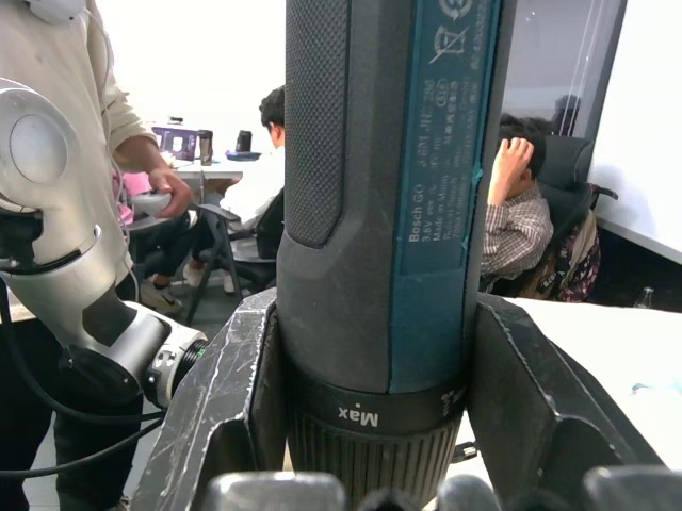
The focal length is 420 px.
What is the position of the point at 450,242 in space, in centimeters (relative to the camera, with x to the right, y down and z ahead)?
(1.7, -0.2, 6.6)

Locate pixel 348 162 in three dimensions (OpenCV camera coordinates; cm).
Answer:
(0.1, -1.3, 6.2)

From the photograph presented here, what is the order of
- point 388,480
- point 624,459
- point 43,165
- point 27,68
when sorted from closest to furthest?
point 624,459
point 388,480
point 43,165
point 27,68

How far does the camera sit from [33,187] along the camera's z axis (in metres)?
0.248

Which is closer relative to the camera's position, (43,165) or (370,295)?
(370,295)

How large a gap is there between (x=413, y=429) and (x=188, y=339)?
291 mm

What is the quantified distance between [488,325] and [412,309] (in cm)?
1.7

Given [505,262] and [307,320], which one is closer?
[307,320]

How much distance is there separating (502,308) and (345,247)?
3.2 centimetres

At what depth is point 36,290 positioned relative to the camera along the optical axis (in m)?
0.283

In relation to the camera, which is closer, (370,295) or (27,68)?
(370,295)

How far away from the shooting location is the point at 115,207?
0.747 m

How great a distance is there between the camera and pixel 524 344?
67 millimetres

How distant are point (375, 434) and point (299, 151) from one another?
5.2 cm

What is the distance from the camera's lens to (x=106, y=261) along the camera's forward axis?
1.019ft

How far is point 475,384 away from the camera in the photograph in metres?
0.081

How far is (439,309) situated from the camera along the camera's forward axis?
0.070 m

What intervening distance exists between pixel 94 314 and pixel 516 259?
41.84 inches

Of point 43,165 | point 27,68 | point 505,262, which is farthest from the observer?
point 505,262

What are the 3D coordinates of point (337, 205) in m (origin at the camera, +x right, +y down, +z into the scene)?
(-0.001, -0.007, 0.064)

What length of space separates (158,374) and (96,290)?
3.04 inches

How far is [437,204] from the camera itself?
63mm

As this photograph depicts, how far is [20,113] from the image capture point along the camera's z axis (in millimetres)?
236
